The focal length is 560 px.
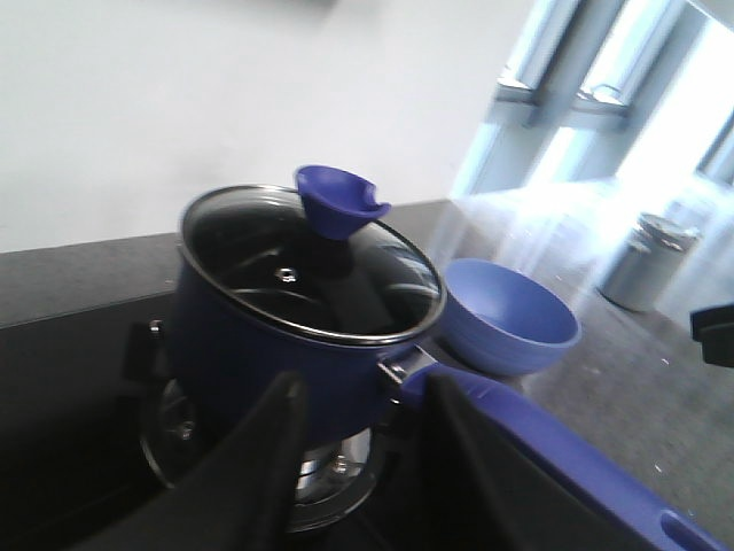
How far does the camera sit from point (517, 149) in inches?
72.12

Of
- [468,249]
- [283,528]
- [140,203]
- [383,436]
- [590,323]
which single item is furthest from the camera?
[468,249]

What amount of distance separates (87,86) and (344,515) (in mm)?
375

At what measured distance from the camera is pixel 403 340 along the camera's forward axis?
0.964 feet

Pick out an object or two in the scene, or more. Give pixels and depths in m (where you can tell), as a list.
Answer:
- blue knob (336,198)
- metal bin (649,257): 0.782 m

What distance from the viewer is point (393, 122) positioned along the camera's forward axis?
0.760m

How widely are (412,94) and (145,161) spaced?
37.2 cm

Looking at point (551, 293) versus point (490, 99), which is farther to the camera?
point (490, 99)

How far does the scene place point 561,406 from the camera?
55.8 centimetres

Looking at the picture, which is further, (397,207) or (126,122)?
(397,207)

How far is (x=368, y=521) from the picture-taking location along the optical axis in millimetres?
363

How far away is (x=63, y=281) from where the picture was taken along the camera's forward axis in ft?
1.561

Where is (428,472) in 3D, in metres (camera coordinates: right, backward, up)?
(0.011, -0.105, -0.041)

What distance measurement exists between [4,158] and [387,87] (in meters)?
0.429

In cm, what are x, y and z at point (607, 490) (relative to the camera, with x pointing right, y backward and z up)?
(8.5, -20.2, -8.4)

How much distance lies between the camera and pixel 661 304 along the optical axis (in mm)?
871

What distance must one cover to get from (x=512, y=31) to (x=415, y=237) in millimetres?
339

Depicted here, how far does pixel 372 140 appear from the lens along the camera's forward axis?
2.454 ft
